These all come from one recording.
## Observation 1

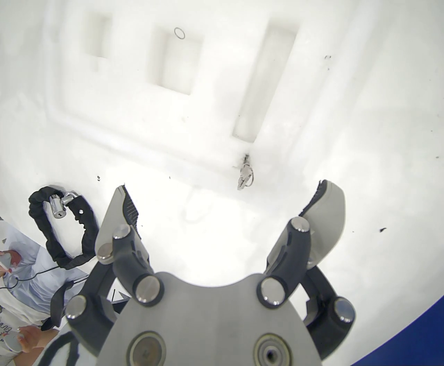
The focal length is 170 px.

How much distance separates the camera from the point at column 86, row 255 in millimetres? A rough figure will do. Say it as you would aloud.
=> three hundred twenty millimetres
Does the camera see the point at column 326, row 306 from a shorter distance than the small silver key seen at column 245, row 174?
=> yes
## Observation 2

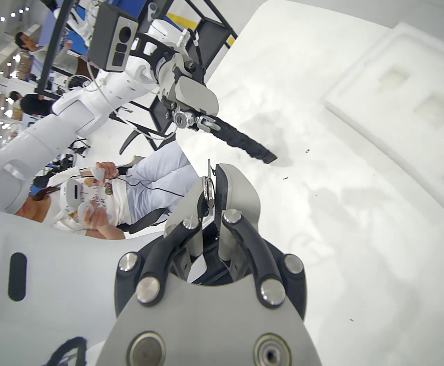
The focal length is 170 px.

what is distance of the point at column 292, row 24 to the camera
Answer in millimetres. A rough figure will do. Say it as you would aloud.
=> four hundred forty-eight millimetres
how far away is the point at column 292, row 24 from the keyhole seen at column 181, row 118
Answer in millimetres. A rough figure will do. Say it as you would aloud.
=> five hundred seventeen millimetres
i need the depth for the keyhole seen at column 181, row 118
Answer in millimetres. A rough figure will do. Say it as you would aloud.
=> two hundred seven millimetres
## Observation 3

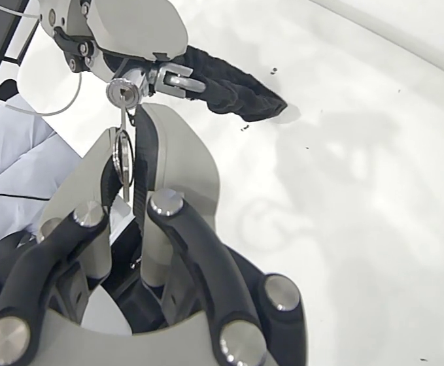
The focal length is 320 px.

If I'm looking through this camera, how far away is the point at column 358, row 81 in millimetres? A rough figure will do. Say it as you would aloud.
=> three hundred ninety-six millimetres
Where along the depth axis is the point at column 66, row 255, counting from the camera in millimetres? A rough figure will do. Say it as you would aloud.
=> seventy-two millimetres
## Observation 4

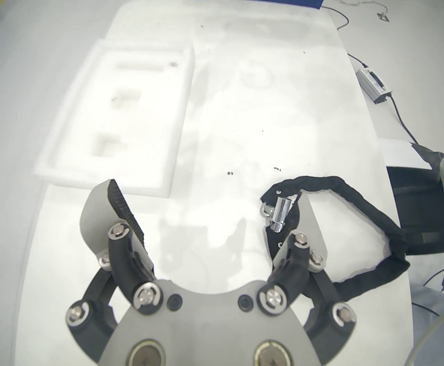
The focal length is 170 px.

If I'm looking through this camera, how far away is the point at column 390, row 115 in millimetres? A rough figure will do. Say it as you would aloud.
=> one thousand seventy-five millimetres
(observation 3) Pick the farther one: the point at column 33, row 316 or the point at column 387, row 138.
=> the point at column 387, row 138
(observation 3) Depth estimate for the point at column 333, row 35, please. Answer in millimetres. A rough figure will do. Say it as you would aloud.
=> three hundred ninety-seven millimetres
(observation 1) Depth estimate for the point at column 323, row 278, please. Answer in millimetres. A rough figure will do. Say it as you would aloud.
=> seventy-nine millimetres
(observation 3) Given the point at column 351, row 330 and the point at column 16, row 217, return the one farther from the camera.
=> the point at column 16, row 217
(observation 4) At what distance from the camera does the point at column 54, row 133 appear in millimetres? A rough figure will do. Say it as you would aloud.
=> two hundred forty-seven millimetres
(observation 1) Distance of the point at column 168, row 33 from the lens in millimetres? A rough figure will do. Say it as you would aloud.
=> one hundred forty-three millimetres
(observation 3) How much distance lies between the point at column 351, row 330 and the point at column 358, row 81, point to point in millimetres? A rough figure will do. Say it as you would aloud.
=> two hundred ninety-one millimetres
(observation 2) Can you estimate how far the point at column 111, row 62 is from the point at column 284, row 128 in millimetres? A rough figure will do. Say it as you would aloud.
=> three hundred ninety-four millimetres
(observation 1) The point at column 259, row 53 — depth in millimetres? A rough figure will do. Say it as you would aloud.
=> one hundred thirty-one millimetres
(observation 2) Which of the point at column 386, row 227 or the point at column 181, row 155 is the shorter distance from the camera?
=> the point at column 386, row 227
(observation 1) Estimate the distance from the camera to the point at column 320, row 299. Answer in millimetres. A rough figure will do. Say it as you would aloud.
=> seventy-two millimetres
